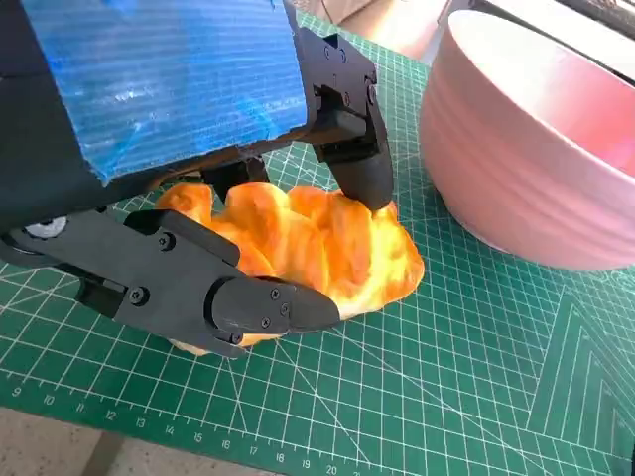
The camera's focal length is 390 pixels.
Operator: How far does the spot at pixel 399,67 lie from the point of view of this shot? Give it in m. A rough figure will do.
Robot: 0.42 metres
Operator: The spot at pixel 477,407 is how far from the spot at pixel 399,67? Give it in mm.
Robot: 358 millimetres
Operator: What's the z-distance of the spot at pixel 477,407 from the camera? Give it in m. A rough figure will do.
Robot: 0.18 metres
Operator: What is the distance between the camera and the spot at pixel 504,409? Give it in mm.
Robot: 183 millimetres
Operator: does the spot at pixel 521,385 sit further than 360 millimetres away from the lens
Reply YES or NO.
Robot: NO
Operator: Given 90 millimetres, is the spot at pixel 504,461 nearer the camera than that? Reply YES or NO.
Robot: NO
